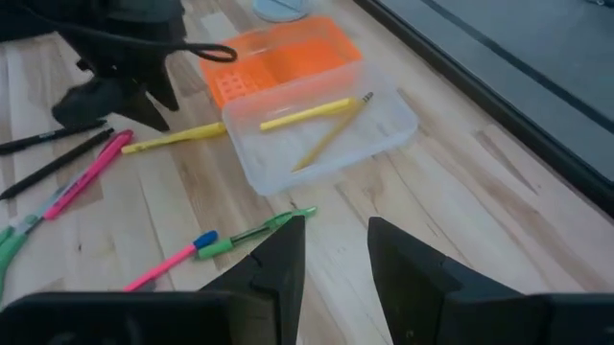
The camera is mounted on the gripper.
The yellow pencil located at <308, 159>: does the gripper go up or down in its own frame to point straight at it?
Go down.

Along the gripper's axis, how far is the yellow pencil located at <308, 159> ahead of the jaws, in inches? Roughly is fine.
Around 11in forward.

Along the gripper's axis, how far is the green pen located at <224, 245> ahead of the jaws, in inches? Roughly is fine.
Around 7in forward.

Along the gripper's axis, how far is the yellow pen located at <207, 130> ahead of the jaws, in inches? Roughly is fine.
Around 12in forward.

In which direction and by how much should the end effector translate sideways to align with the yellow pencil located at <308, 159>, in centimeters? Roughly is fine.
About 1cm to the left.

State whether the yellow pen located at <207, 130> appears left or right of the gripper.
left

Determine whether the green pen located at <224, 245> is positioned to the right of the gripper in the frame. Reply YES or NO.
NO

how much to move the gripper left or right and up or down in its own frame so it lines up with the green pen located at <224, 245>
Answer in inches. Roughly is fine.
The gripper should go 4in to the left and 5in down.

